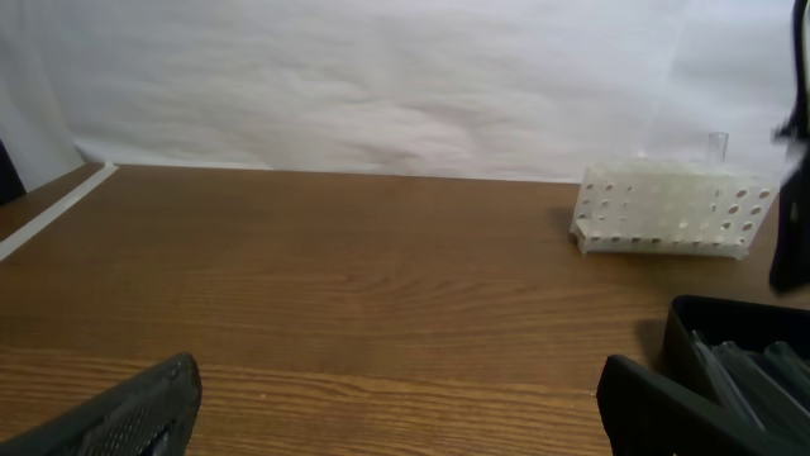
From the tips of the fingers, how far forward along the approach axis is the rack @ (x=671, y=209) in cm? 33.2 centimeters.
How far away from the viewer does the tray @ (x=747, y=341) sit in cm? 33.2 centimeters.
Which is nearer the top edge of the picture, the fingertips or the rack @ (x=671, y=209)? The rack @ (x=671, y=209).
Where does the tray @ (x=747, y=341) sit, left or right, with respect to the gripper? Right.
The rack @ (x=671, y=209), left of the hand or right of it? Right.
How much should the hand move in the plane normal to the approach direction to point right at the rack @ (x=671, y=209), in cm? 28.1 centimeters right / 9.8 centimeters down.
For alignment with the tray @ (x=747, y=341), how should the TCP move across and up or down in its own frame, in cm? 28.1 centimeters right / 15.5 centimeters down.
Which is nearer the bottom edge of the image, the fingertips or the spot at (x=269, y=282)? The fingertips.
